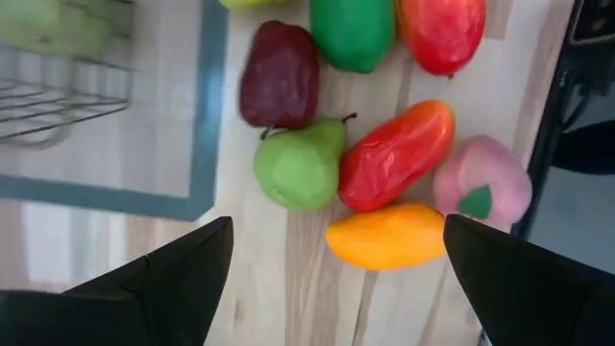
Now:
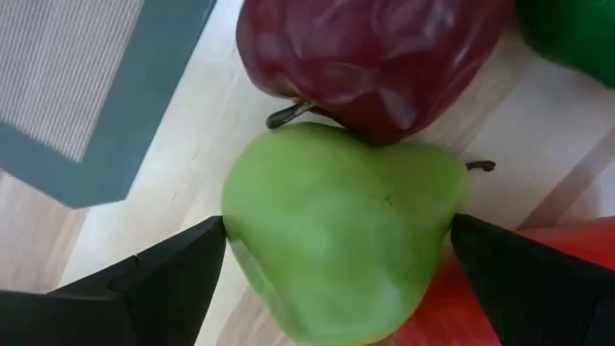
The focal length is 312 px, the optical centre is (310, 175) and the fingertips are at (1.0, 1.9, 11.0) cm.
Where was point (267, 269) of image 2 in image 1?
[279, 189]
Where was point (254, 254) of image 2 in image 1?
[274, 187]
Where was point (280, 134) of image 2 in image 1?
[265, 141]
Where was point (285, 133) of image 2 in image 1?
[267, 140]
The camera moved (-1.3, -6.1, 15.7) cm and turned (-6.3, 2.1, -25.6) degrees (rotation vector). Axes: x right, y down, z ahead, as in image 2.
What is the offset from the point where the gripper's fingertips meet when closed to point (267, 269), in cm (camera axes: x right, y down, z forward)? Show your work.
Same point in image 1: (279, 189)
Lens distortion: small
With the camera's turn undone = (279, 189) rotated by (6.3, -2.1, 25.6) degrees = (272, 138)
Shift in y = 138 − 269 = -131 px
Pixels from centre = 138 − 175 = -37 px
Depth = (focal length × move down − pixels from centre × move ahead) ÷ shift = (312 × (-6.1) − (-37) × 15.7) ÷ (-131) = (-1903.2 − (-580.9)) ÷ (-131) = -1322.3 ÷ (-131) = 10.1 cm
Right of the camera = (x − centre x) × depth ÷ focal length = (267 − 310) × 10.1 ÷ 312 = -1.4 cm
Down from the camera = (y − centre y) × depth ÷ focal length = (269 − 175) × 10.1 ÷ 312 = 3.0 cm
Offset = (right, down, depth) − fingertips = (-1.4, 3.0, 10.1) − (1.0, 1.9, 11.0) = (-2.4, 1.1, -0.9) cm
Would closing now pinch that exact spot? maybe
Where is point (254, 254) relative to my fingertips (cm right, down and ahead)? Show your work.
Same point in image 1: (274, 187)
Lens distortion: small
With the camera's turn undone = (274, 187) rotated by (6.3, -2.1, 25.6) degrees = (268, 134)
Shift in y = 134 − 254 = -120 px
Pixels from centre = 134 − 175 = -41 px
Depth = (focal length × move down − pixels from centre × move ahead) ÷ shift = (312 × (-6.1) − (-41) × 15.7) ÷ (-120) = (-1903.2 − (-643.7)) ÷ (-120) = -1259.5 ÷ (-120) = 10.5 cm
Right of the camera = (x − centre x) × depth ÷ focal length = (254 − 310) × 10.5 ÷ 312 = -1.9 cm
Down from the camera = (y − centre y) × depth ÷ focal length = (254 − 175) × 10.5 ÷ 312 = 2.7 cm
Offset = (right, down, depth) − fingertips = (-1.9, 2.7, 10.5) − (1.0, 1.9, 11.0) = (-2.9, 0.8, -0.5) cm
Would closing now pinch that exact spot? maybe
